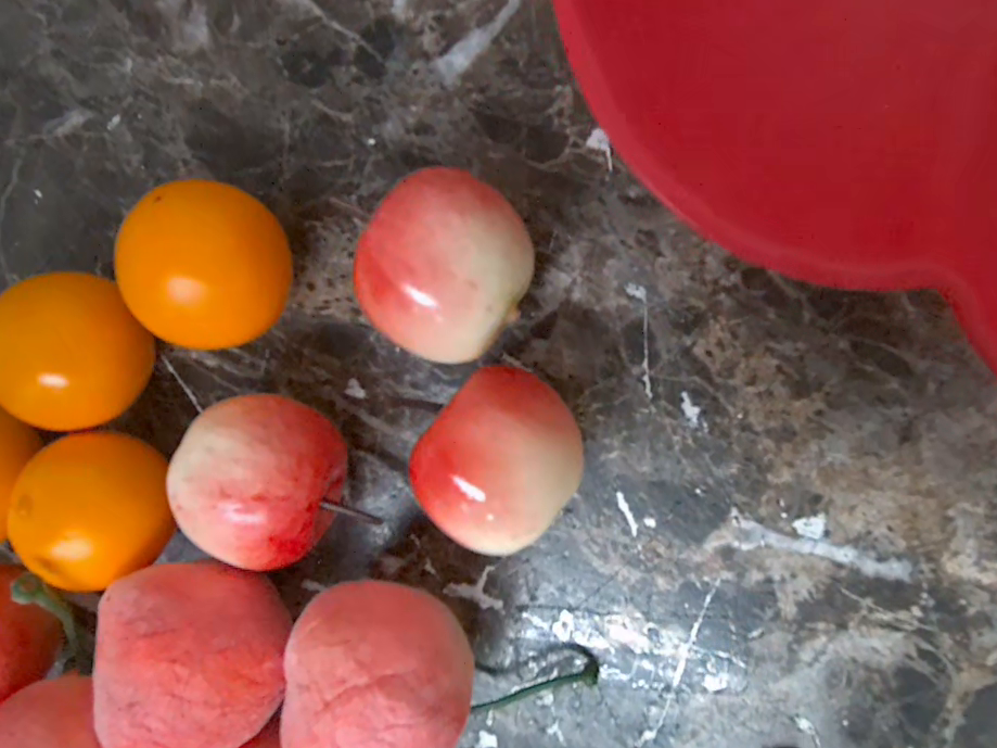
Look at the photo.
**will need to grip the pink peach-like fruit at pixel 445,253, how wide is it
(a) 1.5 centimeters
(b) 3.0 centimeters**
(b)

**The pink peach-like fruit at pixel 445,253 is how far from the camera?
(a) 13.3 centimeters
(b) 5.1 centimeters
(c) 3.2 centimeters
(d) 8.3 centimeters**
(a)

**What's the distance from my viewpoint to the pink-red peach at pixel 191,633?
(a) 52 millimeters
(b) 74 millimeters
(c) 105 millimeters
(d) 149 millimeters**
(d)

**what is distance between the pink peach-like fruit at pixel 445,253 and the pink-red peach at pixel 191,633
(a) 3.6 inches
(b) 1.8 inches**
(a)

